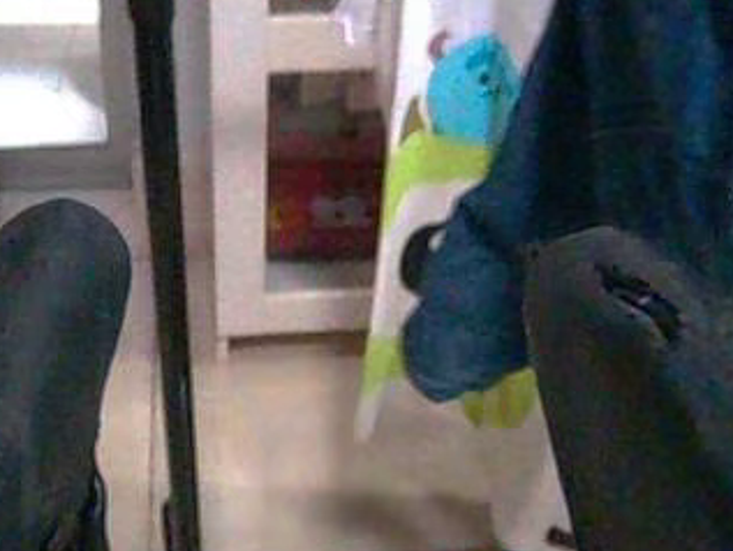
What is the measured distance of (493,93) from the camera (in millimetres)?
656

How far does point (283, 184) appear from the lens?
115.4cm

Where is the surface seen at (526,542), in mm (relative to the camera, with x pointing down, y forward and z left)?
(259, 953, -151)

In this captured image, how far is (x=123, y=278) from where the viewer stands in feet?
0.325

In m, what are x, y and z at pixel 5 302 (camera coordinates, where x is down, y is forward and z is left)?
(0.002, 0.074, 0.030)

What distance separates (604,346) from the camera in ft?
0.279

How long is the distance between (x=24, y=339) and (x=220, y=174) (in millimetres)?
1034

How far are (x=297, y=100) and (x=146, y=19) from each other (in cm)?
58.8

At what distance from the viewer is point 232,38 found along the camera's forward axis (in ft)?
3.247

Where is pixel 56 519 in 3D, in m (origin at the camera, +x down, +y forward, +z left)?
(0.019, 0.072, 0.024)

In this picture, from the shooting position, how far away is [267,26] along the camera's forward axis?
0.984 metres

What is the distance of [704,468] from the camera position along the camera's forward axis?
0.228ft

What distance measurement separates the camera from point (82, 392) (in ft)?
0.262

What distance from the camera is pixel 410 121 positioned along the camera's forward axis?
0.693 metres

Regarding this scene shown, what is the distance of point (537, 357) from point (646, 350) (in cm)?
2.7

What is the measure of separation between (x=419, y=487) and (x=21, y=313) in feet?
3.420
